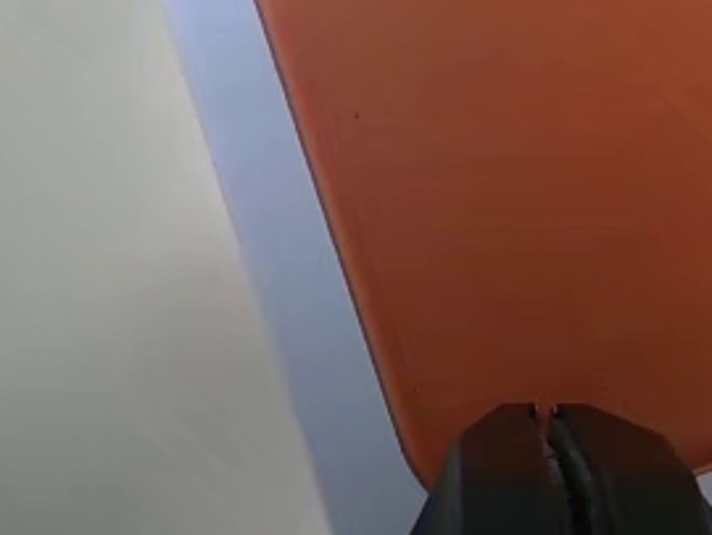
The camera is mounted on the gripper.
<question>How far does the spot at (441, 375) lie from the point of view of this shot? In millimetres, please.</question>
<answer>102</answer>
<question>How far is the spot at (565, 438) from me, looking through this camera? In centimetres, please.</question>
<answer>8.0</answer>
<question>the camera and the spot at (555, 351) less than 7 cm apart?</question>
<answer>Nope</answer>
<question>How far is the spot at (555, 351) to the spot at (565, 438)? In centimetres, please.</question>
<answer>2.1</answer>
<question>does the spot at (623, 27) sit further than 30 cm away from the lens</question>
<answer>Nope</answer>
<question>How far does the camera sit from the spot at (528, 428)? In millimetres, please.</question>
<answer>83</answer>
